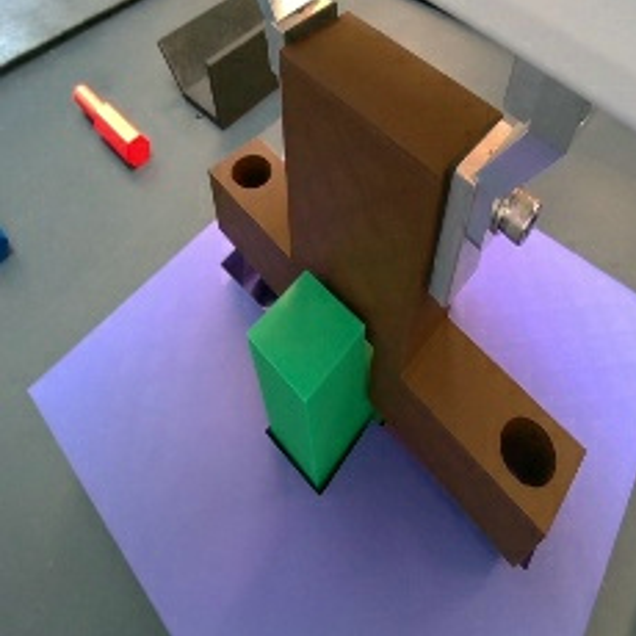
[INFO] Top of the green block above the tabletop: 10.8 cm
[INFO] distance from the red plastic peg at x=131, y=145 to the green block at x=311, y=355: 28.5 cm
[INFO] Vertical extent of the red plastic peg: 2.1 cm
